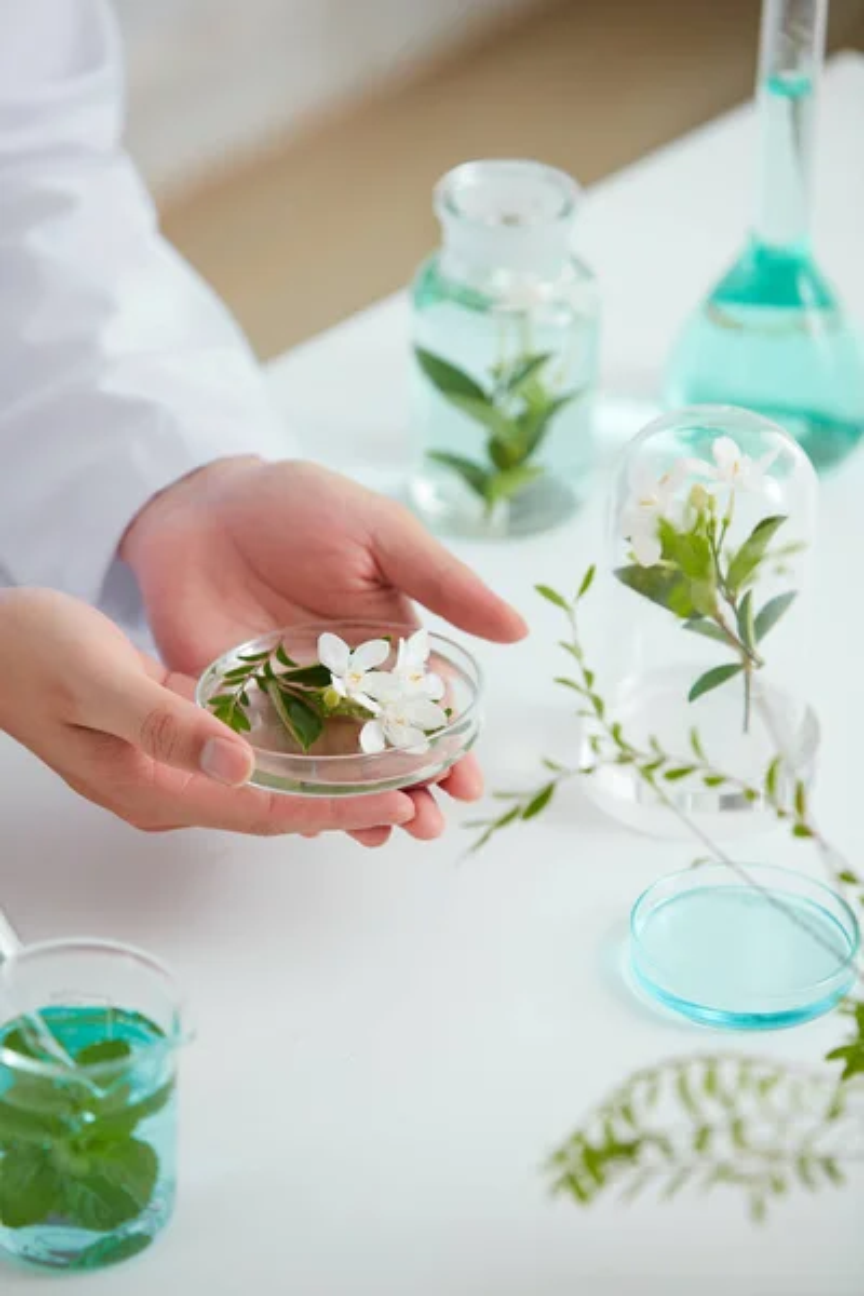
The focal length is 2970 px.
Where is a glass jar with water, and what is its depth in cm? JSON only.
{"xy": [502, 353], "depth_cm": 115.4}
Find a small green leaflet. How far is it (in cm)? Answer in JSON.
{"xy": [662, 588], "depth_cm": 98.5}
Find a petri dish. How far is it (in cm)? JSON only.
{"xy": [342, 737], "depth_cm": 96.7}
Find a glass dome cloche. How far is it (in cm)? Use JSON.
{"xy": [709, 618], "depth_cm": 96.2}
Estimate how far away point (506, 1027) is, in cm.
91.7
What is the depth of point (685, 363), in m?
1.190
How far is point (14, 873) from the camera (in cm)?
97.6
